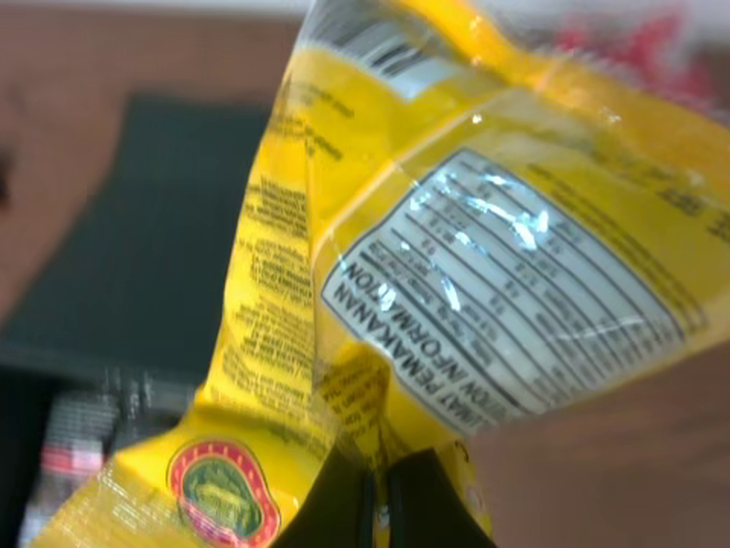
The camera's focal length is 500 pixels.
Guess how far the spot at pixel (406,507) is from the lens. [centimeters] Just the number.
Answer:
6.3
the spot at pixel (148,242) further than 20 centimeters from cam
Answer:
yes
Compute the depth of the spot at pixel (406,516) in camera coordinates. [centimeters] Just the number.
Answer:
6.1
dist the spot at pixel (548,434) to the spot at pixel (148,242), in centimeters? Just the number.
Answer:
33.6
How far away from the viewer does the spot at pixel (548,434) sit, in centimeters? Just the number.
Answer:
36.2
